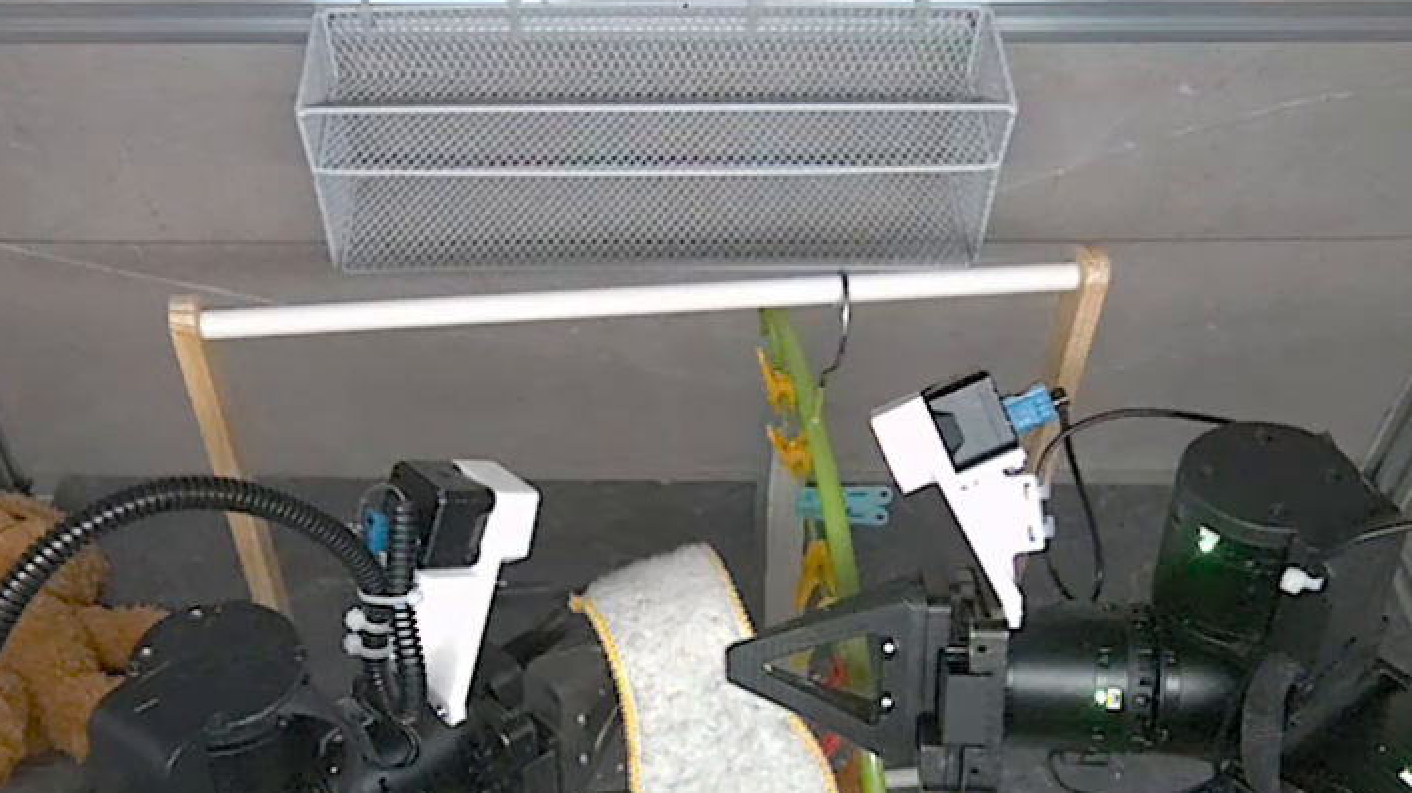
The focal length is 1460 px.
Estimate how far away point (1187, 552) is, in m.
0.485
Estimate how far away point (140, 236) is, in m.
1.076
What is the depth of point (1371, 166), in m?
1.056
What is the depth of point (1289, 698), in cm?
47.9
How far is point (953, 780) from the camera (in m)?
0.518
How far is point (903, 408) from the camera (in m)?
0.526
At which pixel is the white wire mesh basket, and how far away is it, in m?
(909, 144), 0.905 m
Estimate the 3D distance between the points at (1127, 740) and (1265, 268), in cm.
72.1
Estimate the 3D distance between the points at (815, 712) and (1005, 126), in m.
0.475
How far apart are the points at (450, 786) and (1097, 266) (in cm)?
39.1
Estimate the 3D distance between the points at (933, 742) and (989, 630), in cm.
4.7
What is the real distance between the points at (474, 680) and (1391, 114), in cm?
83.4
